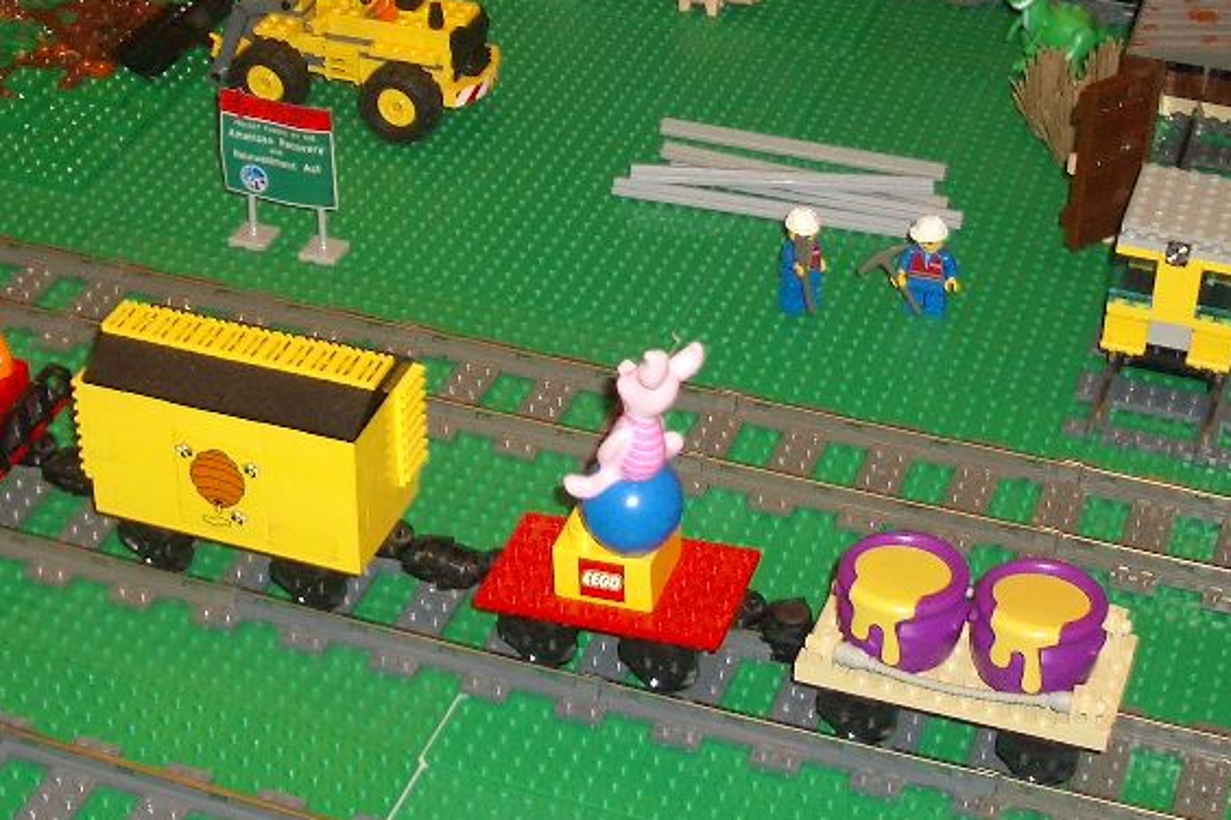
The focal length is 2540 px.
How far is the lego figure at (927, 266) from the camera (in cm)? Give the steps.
Edges: (919, 216), (933, 319)
Physical size ≈ 4.0 cm
Size in the image = √((933 − 919)² + (319 − 216)²) = 104 px
Depth = focal length × physical size / size in the image = 2540 × 4.0 / 104 = 97.7 cm
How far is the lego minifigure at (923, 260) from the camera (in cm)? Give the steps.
Edges: (922, 215), (934, 318)
Physical size ≈ 4.0 cm
Size in the image = √((934 − 922)² + (318 − 215)²) = 104 px
Depth = focal length × physical size / size in the image = 2540 × 4.0 / 104 = 97.7 cm
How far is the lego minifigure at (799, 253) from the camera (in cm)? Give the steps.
Edges: (805, 205), (799, 315)
Physical size ≈ 4.3 cm
Size in the image = √((805 − 799)² + (315 − 205)²) = 110 px
Depth = focal length × physical size / size in the image = 2540 × 4.3 / 110 = 99.3 cm
